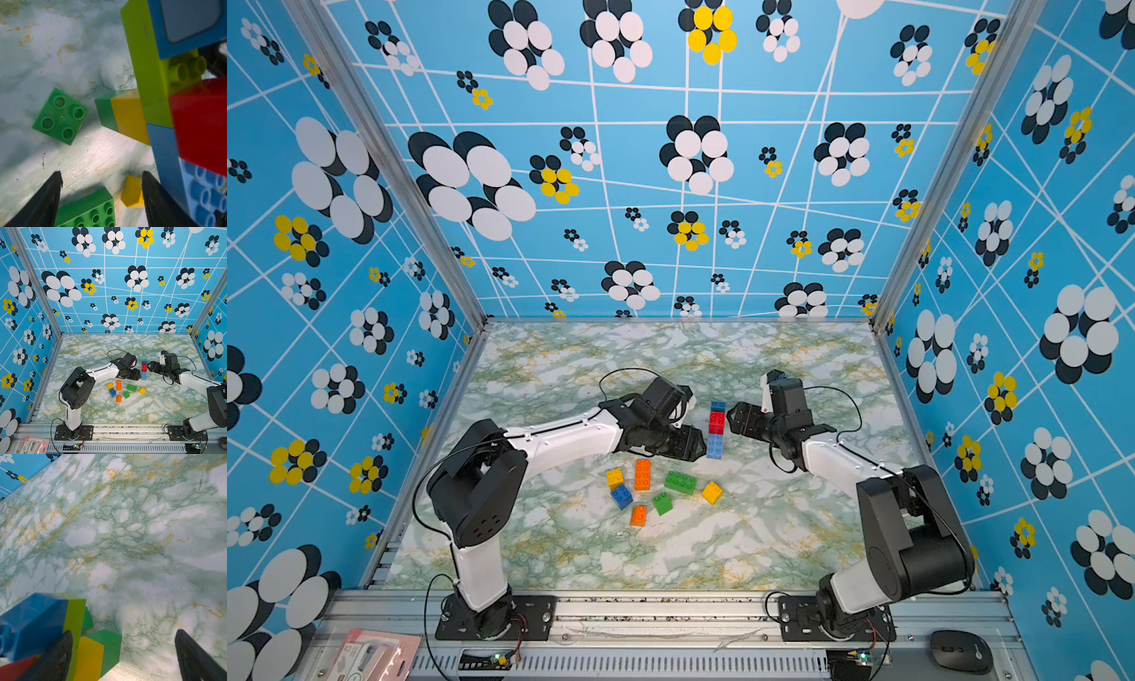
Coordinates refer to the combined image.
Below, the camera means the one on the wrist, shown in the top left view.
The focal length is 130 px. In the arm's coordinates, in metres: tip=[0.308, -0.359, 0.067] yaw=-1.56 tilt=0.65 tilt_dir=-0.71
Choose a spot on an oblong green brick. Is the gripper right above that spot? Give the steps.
Oblong green brick: pixel (88, 210)
Spot straight below the gripper: (78, 155)
Offset right in the image ≈ 0.005 m
Offset up in the image ≈ -0.048 m
Image right, in the arm's axes = (cos(yaw), sin(yaw)) = (cos(-1.56), sin(-1.56)) = (0.011, -1.000)
Image up, in the arm's axes = (-sin(yaw), cos(yaw)) = (1.000, 0.011)
Move = offset right * image right + offset up * image up = 0.005 * (0.011, -1.000) + (-0.048) * (1.000, 0.011) = (-0.048, -0.006) m
Target = tip + move = (0.308, -0.359) + (-0.048, -0.006) = (0.260, -0.365) m
Length of the move = sqrt((-0.048)^2 + (-0.006)^2) = 0.048 m
Lined up (within 0.02 m)? 0.048 >= 0.02, so no
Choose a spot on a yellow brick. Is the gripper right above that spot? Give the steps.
Yellow brick: pixel (128, 117)
Spot straight below the gripper: (78, 155)
Offset right in the image ≈ 0.021 m
Offset up in the image ≈ 0.043 m
Image right, in the arm's axes = (cos(yaw), sin(yaw)) = (cos(-1.56), sin(-1.56)) = (0.011, -1.000)
Image up, in the arm's axes = (-sin(yaw), cos(yaw)) = (1.000, 0.011)
Move = offset right * image right + offset up * image up = 0.021 * (0.011, -1.000) + 0.043 * (1.000, 0.011) = (0.043, -0.021) m
Target = tip + move = (0.308, -0.359) + (0.043, -0.021) = (0.351, -0.380) m
Length of the move = sqrt(0.043^2 + (-0.021)^2) = 0.048 m
Lined up (within 0.02 m)? 0.048 >= 0.02, so no
